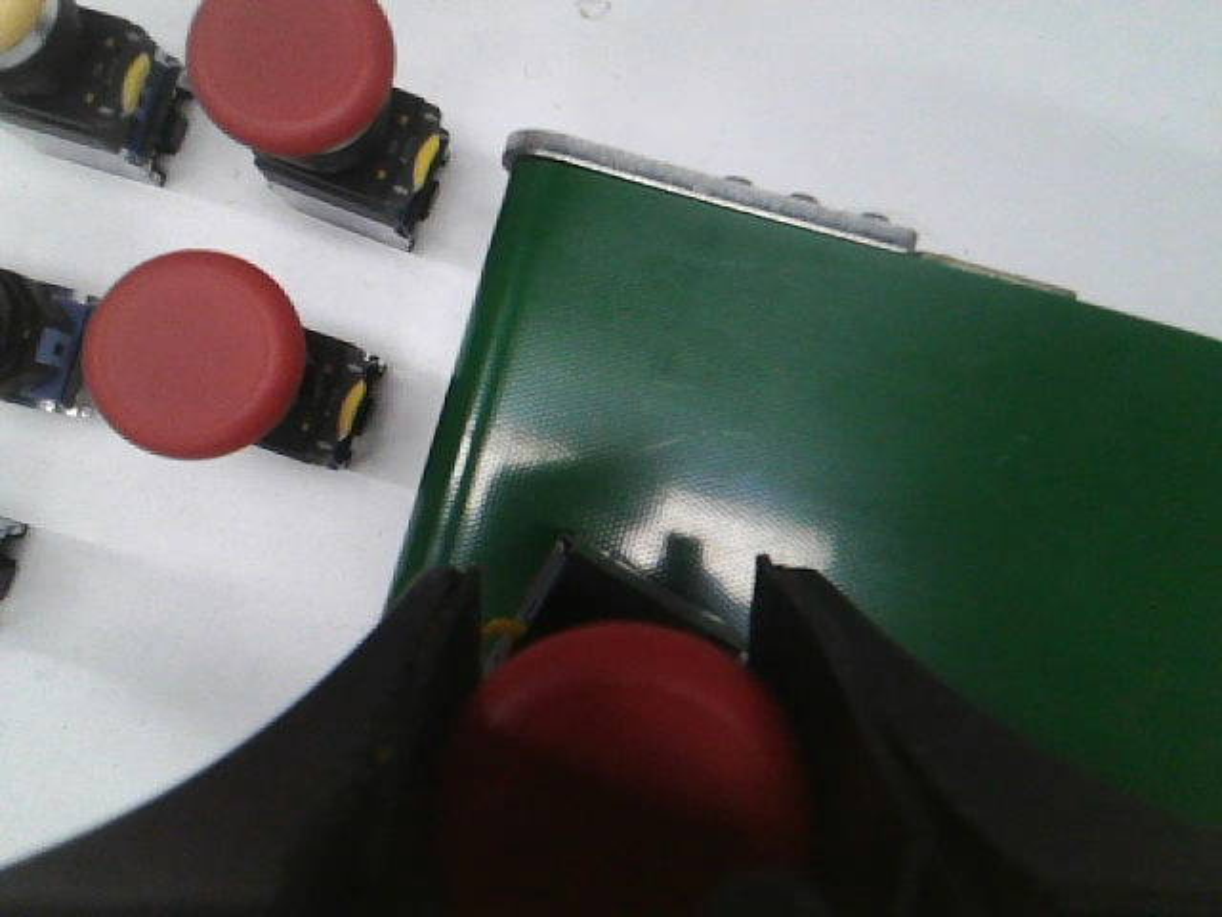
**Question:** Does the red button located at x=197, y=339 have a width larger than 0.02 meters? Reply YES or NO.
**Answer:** YES.

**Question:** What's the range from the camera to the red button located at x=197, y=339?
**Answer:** 16.7 centimeters.

